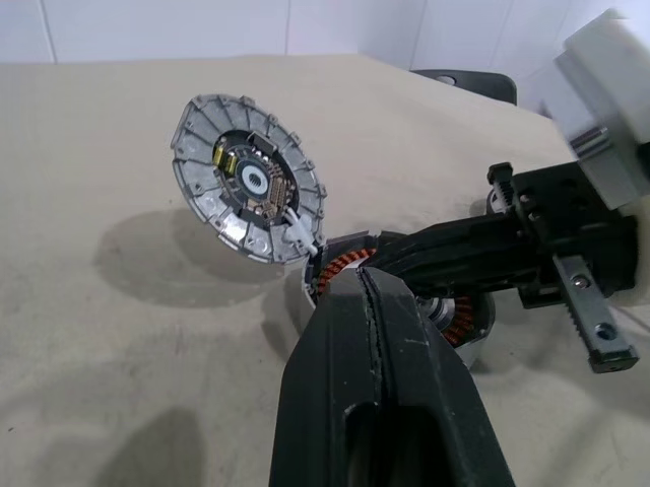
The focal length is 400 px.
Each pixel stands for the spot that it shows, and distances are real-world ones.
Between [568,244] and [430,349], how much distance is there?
105 millimetres

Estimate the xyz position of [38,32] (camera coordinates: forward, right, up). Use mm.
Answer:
(502, -365, 272)

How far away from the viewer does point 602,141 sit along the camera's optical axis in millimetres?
108

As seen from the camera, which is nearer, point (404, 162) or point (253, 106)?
point (253, 106)

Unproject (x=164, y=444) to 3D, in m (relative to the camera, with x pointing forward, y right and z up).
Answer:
(0.139, -0.057, -0.071)

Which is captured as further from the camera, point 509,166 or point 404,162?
point 404,162

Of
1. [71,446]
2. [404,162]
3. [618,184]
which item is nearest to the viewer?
[618,184]

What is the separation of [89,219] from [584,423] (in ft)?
0.926

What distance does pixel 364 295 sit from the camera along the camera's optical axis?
8.0 centimetres

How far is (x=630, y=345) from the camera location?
129mm

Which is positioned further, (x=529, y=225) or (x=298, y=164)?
(x=298, y=164)

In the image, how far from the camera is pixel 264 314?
0.198m

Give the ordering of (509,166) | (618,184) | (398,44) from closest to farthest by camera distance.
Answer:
(618,184) < (509,166) < (398,44)

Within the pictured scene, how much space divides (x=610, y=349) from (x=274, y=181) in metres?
0.161

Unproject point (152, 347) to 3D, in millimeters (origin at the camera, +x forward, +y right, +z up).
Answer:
(172, -74, -45)

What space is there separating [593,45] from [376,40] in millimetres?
854

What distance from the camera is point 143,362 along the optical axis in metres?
0.165

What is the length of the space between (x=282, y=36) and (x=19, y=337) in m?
0.712

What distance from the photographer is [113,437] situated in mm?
138

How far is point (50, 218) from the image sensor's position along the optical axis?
0.781ft

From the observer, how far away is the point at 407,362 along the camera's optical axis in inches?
2.51

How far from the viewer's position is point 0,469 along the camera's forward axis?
0.414 ft

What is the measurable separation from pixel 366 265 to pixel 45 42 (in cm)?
57.4
